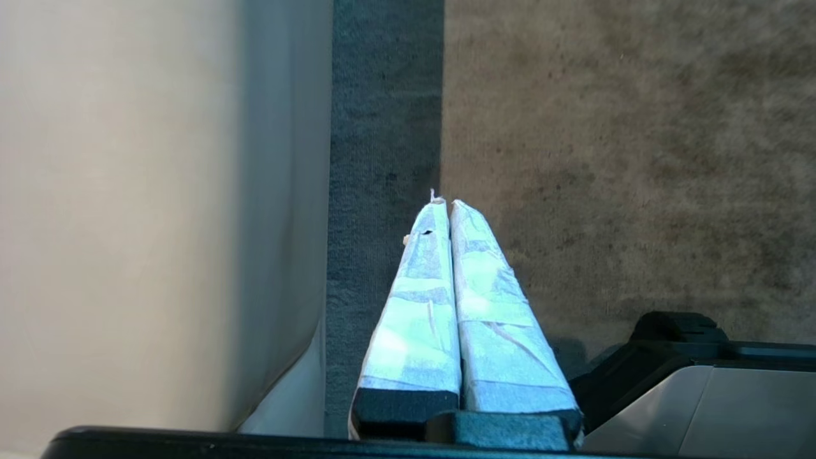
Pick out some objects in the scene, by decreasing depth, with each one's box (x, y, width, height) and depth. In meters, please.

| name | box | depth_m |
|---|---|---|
| brown rug | [441, 0, 375, 377] | 0.596 |
| beige sofa | [0, 0, 332, 457] | 0.178 |

